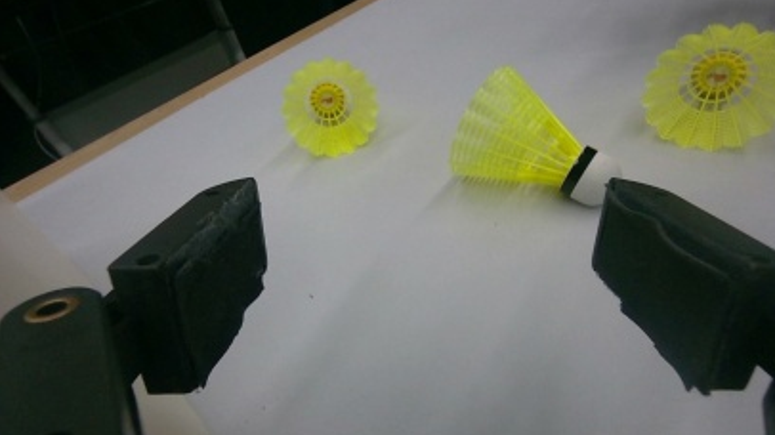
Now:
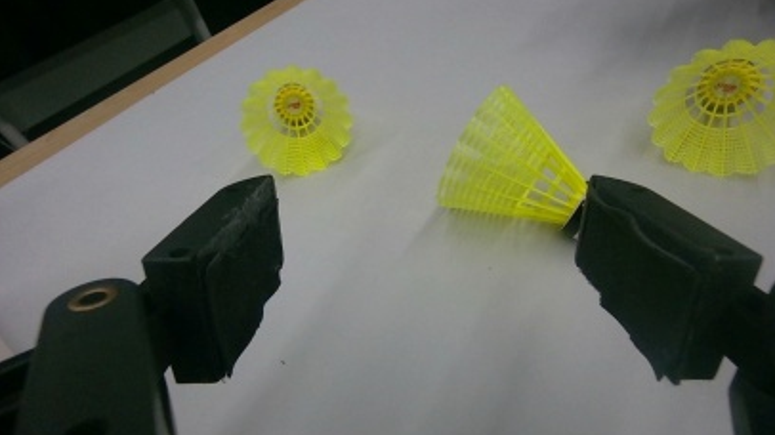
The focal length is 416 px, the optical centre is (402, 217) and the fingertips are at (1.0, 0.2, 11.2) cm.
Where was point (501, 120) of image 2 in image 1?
[505, 91]
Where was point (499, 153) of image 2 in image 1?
[503, 119]
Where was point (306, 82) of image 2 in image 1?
[338, 77]
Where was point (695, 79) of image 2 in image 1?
[686, 67]
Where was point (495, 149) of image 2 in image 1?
[499, 115]
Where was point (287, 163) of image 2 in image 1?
[319, 146]
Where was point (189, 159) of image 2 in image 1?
[234, 146]
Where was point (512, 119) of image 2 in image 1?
[515, 91]
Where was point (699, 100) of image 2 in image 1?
[692, 88]
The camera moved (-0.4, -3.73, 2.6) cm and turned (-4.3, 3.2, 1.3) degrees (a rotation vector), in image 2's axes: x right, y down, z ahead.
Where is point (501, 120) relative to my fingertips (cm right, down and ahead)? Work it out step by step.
Same point in image 1: (505, 91)
Lens distortion: small
With the camera's turn undone = (505, 91) rotated by (4.3, -3.2, -1.3) degrees = (480, 56)
Shift in y = 56 - 120 = -64 px
Pixels from centre = 56 - 217 = -161 px
Depth = (focal length * move down - pixels from centre * move ahead) / shift = (416 * (-3.73) - (-161) * 2.6) / (-64) = (-1551.68 - (-418.6)) / (-64) = -1133.08 / (-64) = 17.7 cm
Right of the camera = (x - centre x) * depth / focal length = (501 - 402) * 17.7 / 416 = 4.2 cm
Down from the camera = (y - centre y) * depth / focal length = (120 - 217) * 17.7 / 416 = -4.1 cm
Offset = (right, down, depth) - fingertips = (4.2, -4.1, 17.7) - (1.0, 0.2, 11.2) = (3.2, -4.3, 6.5) cm
Would closing now pinch that exact spot? no
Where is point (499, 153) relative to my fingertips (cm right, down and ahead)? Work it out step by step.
Same point in image 1: (503, 119)
Lens distortion: small
With the camera's turn undone = (503, 119) rotated by (4.3, -3.2, -1.3) degrees = (478, 85)
Shift in y = 85 - 153 = -68 px
Pixels from centre = 85 - 217 = -132 px
Depth = (focal length * move down - pixels from centre * move ahead) / shift = (416 * (-3.73) - (-132) * 2.6) / (-68) = (-1551.68 - (-343.2)) / (-68) = -1208.48 / (-68) = 17.8 cm
Right of the camera = (x - centre x) * depth / focal length = (499 - 402) * 17.8 / 416 = 4.2 cm
Down from the camera = (y - centre y) * depth / focal length = (153 - 217) * 17.8 / 416 = -2.7 cm
Offset = (right, down, depth) - fingertips = (4.2, -2.7, 17.8) - (1.0, 0.2, 11.2) = (3.2, -2.9, 6.6) cm
Would closing now pinch that exact spot? no
